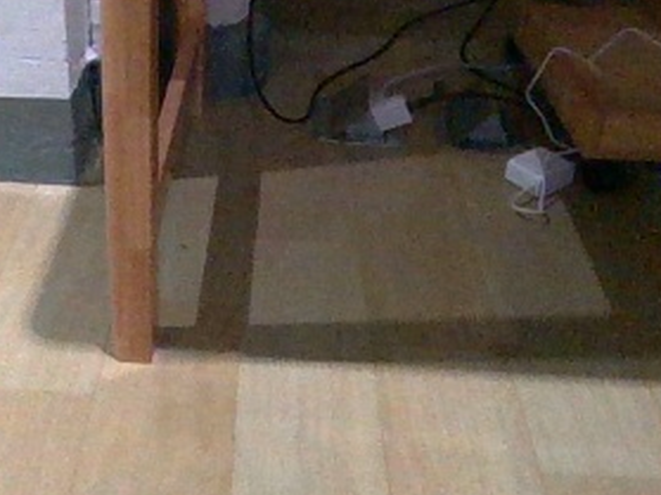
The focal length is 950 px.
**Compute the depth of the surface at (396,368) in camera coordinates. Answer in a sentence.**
The depth at the surface at (396,368) is 0.851 m.

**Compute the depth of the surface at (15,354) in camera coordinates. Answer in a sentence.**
The depth at the surface at (15,354) is 0.815 m.

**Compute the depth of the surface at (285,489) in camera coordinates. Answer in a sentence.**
The depth at the surface at (285,489) is 0.728 m.

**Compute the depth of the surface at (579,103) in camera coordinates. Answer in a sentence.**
The depth at the surface at (579,103) is 1.149 m.

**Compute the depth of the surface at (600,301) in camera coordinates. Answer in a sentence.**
The depth at the surface at (600,301) is 0.956 m.

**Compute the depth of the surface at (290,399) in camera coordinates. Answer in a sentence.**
The depth at the surface at (290,399) is 0.807 m.

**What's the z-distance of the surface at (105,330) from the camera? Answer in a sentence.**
The camera sees the surface at (105,330) at a depth of 0.852 m.

